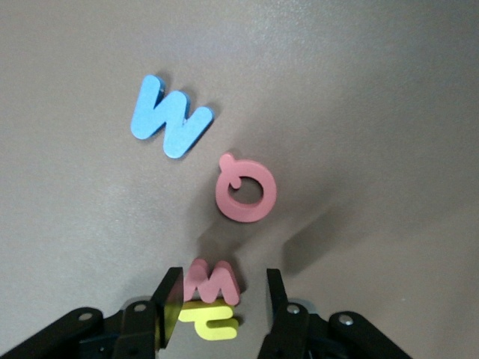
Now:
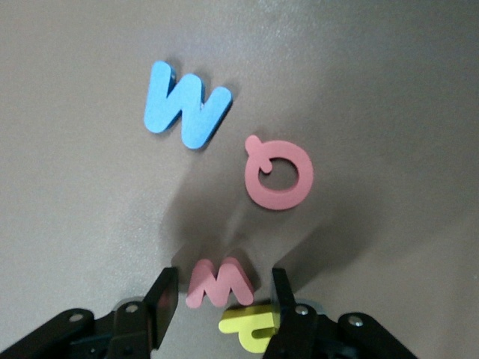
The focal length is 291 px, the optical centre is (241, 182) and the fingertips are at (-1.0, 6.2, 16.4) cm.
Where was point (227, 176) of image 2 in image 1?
[201, 184]
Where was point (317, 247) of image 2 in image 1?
[279, 254]
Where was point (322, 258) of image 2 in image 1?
[286, 261]
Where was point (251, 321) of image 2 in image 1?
[208, 312]
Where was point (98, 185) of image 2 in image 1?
[83, 176]
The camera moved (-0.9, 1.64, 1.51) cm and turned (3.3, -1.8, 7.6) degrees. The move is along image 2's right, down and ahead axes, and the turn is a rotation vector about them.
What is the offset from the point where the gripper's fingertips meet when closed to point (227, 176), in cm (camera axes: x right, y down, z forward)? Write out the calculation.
Match in image 1: (201, 184)
Lens distortion: small
Without the rotation = (201, 184) rotated by (-3.3, 1.8, -7.6) degrees = (212, 205)
Shift in y = 205 - 176 = 29 px
Pixels from centre = 205 - 182 = 23 px
Depth = (focal length * move down - pixels from centre * move ahead) / shift = (291 * 1.64 - 23 * 1.51) / 29 = (477.24 - 34.73) / 29 = 442.51 / 29 = 15.3 cm
Right of the camera = (x - centre x) * depth / focal length = (227 - 241) * 15.3 / 291 = -0.7 cm
Down from the camera = (y - centre y) * depth / focal length = (176 - 182) * 15.3 / 291 = -0.3 cm
Offset = (right, down, depth) - fingertips = (-0.7, -0.3, 15.3) - (-1.0, 6.2, 16.4) = (0.3, -6.5, -1.1) cm
Is that point where the fingertips would close? no
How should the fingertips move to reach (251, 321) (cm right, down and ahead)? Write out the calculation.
Match in image 1: (208, 312)
Lens distortion: small
Without the rotation = (208, 312) rotated by (-3.3, 1.8, -7.6) degrees = (235, 335)
Shift in x = 235 - 251 = -16 px
Pixels from centre = 235 - 241 = -6 px
Depth = (focal length * move right - pixels from centre * move ahead) / shift = (291 * (-0.9) - (-6) * 1.51) / (-16) = (-261.9 - (-9.06)) / (-16) = -252.84 / (-16) = 15.8 cm
Right of the camera = (x - centre x) * depth / focal length = (251 - 241) * 15.8 / 291 = 0.5 cm
Down from the camera = (y - centre y) * depth / focal length = (321 - 182) * 15.8 / 291 = 7.5 cm
Offset = (right, down, depth) - fingertips = (0.5, 7.5, 15.8) - (-1.0, 6.2, 16.4) = (1.5, 1.3, -0.6) cm
Is that point where the fingertips would close? maybe
